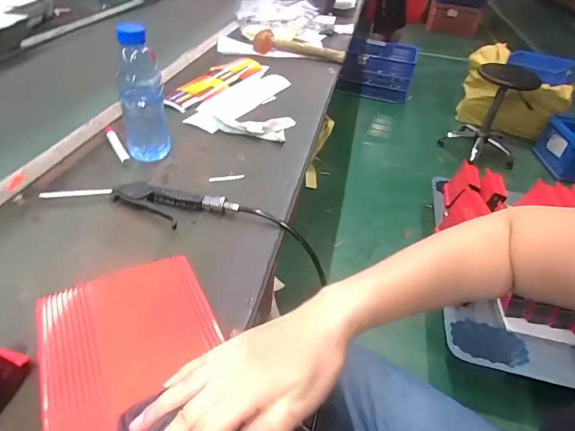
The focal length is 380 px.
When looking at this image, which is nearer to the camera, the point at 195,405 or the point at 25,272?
the point at 195,405

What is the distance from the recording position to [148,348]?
332 millimetres

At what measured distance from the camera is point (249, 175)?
0.641 meters

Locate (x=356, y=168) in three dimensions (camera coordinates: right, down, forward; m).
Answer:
(0.360, -0.242, 1.968)

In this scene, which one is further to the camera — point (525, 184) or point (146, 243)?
point (525, 184)

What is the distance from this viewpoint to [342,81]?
96.23 inches

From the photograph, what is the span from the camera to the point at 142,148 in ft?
2.061

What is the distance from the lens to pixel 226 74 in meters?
0.911

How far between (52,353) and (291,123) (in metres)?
0.593

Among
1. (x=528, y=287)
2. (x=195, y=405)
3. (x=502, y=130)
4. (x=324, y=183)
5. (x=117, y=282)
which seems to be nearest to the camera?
(x=195, y=405)

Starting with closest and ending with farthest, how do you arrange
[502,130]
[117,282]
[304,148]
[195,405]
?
[195,405] < [117,282] < [304,148] < [502,130]

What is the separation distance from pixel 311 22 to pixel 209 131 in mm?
741

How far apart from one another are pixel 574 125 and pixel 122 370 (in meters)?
2.388

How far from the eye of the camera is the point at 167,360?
32.6cm

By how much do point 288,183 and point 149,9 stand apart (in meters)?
1.141

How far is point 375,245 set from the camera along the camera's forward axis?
1563 millimetres

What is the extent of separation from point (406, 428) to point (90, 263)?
18.86 inches

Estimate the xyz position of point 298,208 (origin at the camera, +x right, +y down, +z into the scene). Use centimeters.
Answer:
(4.7, -2.8, 161.1)

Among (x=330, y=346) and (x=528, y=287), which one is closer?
(x=330, y=346)

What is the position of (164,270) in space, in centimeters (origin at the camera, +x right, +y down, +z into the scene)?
(-12.7, 5.6, 38.8)

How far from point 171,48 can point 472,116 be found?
70.94 inches

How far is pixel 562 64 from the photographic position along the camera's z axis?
207.5 centimetres

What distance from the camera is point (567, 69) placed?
6.673 feet
